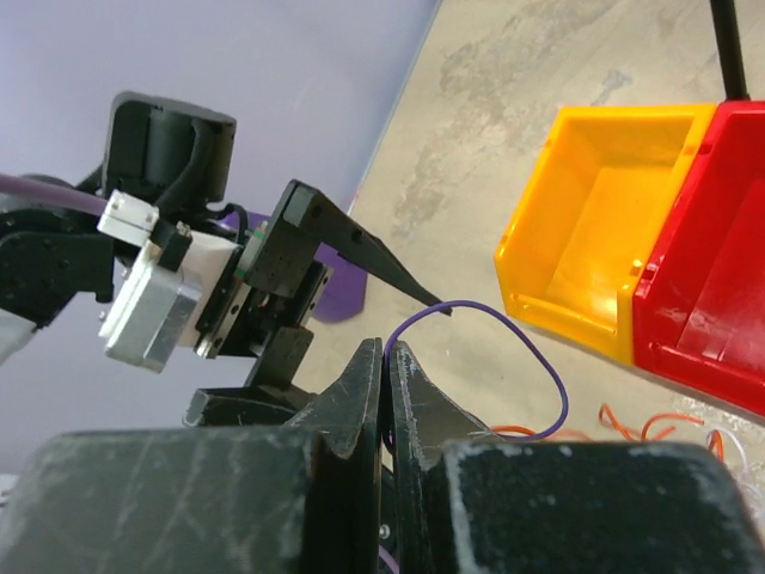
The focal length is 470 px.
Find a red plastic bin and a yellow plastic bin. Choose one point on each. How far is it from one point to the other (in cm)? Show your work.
Red plastic bin: at (699, 292), depth: about 34.2 cm
Yellow plastic bin: at (577, 242), depth: about 43.1 cm
Difference across the image: about 7.2 cm
Depth difference = 43.1 - 34.2 = 8.9 cm
Total distance = sqrt(difference across the image^2 + depth difference^2) = sqrt(7.2^2 + 8.9^2) = 11.4 cm
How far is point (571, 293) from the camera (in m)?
0.420
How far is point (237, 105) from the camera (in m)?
0.651
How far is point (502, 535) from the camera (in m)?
0.029
